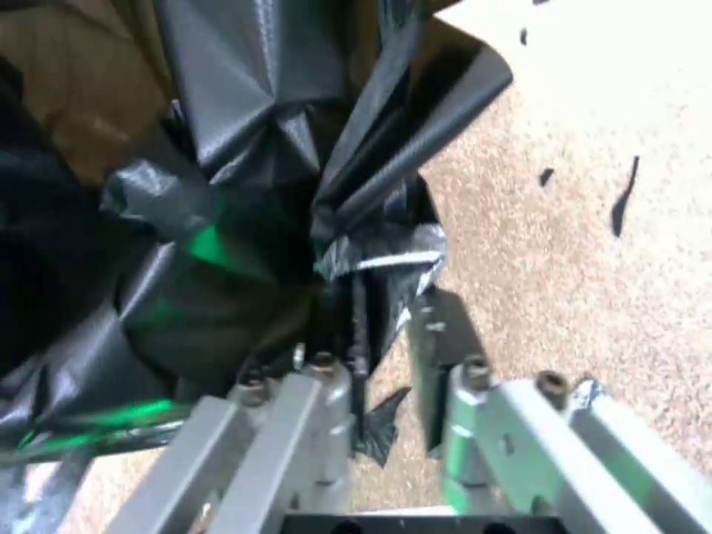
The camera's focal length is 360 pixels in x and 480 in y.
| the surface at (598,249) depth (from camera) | 272 millimeters. |
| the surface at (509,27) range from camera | 335 millimeters. |
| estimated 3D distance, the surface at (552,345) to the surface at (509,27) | 224 millimeters. |
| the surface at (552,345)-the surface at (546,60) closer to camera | The surface at (552,345). |
